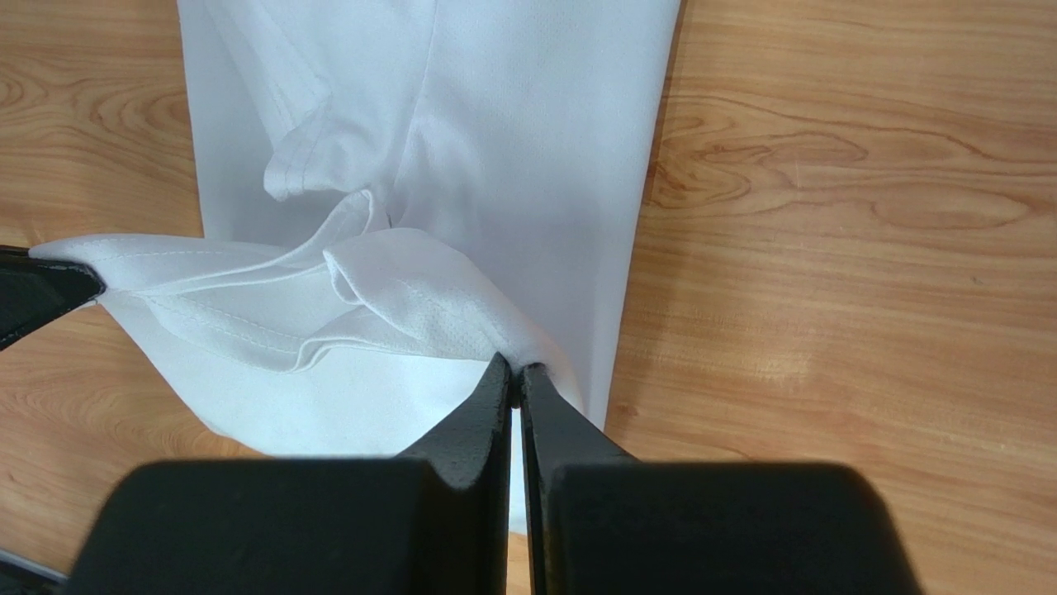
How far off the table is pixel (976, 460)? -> It's 0.0 centimeters up.
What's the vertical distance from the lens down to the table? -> It's 21.2 centimeters up.
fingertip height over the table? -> The drop is 8.3 centimeters.
